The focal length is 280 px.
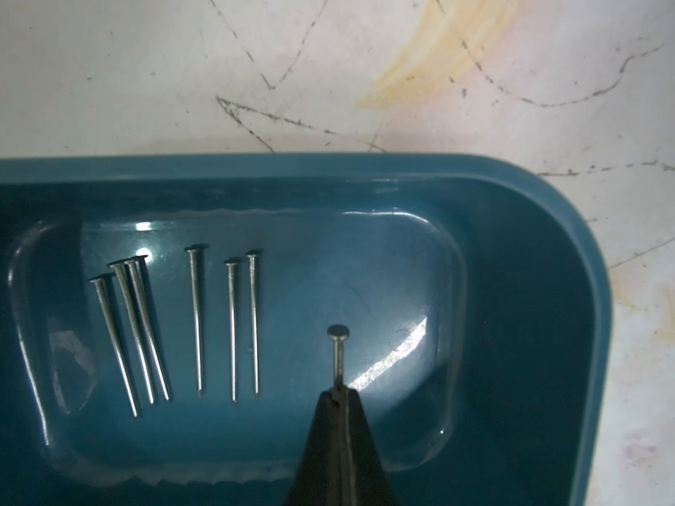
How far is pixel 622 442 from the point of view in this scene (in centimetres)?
17.1

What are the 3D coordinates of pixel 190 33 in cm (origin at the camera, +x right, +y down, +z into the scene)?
(-6.3, -8.8, 12.0)

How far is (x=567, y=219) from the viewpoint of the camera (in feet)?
0.244

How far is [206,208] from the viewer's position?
4.98 inches

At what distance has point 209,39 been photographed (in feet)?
0.396

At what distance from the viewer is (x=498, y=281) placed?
12.0cm

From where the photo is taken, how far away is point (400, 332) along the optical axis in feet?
0.484

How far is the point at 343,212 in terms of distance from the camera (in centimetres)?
13.3

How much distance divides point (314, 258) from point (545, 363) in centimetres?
9.8

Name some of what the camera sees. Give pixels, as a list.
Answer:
- thin grey nail (338, 354)

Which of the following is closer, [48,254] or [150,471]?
[48,254]

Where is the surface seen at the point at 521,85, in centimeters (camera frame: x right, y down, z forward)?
(8.5, -7.3, 12.9)

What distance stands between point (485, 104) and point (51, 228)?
20.4cm

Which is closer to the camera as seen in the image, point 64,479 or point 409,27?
point 409,27

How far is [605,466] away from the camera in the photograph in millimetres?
174

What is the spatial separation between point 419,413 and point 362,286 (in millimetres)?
76

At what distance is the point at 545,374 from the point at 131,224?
0.580 ft
